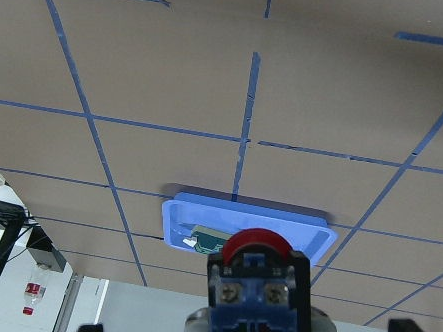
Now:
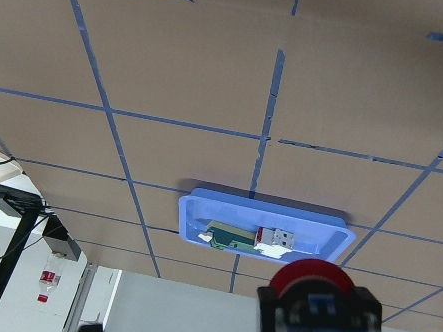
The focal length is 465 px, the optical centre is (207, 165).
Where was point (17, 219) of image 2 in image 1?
[0, 231]
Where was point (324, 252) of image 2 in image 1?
[308, 252]
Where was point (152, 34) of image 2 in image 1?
[130, 39]
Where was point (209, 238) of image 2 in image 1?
[193, 243]
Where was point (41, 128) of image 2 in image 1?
[22, 136]
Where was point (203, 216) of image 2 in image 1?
[187, 221]
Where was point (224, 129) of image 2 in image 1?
[204, 132]
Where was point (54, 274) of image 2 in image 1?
[39, 286]
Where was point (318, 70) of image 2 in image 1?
[293, 71]
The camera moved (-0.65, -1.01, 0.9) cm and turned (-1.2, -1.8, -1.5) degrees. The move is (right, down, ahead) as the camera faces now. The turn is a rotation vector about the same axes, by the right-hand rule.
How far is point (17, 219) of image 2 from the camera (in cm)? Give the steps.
Same point in image 1: (0, 231)
Lens distortion: small
With the camera's turn undone = (0, 231) rotated by (1.2, 1.8, 1.5) degrees = (16, 215)
Disparity in y = 215 − 219 = -4 px, too small to triangulate
Depth by eye ≈ 150.0 cm
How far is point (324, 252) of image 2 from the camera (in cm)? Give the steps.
Same point in image 1: (308, 252)
Lens distortion: small
With the camera's turn undone = (308, 252) rotated by (1.2, 1.8, 1.5) degrees = (321, 245)
Disparity in y = 245 − 252 = -7 px, too small to triangulate
Depth by eye ≈ 96.8 cm
